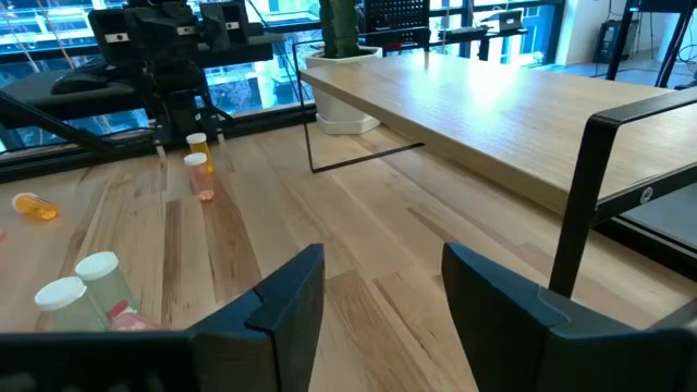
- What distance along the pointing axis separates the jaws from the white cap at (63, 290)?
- 0.107 m.
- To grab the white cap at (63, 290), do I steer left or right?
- Should be left.
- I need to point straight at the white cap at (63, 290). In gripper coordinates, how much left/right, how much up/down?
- It's 0.213 m left and 0.090 m down in the gripper's frame.
